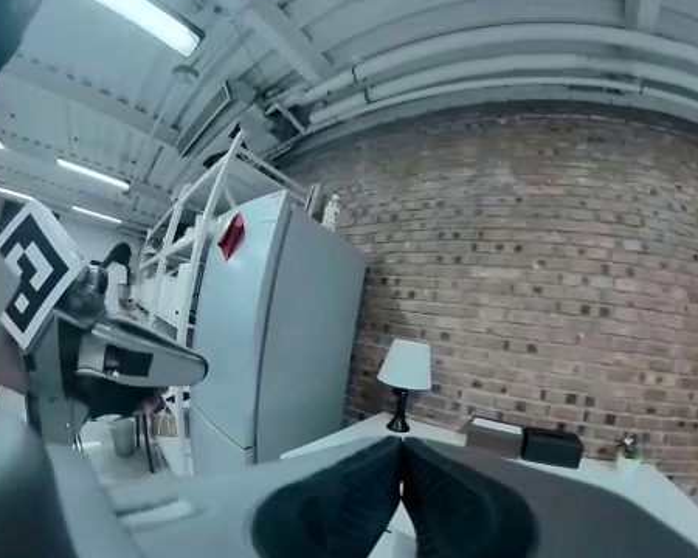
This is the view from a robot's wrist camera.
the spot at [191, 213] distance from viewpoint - 185 centimetres
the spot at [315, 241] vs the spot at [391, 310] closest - the spot at [315, 241]
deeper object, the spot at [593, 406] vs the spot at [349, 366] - the spot at [349, 366]
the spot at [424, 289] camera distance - 105 centimetres
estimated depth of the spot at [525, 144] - 94 centimetres
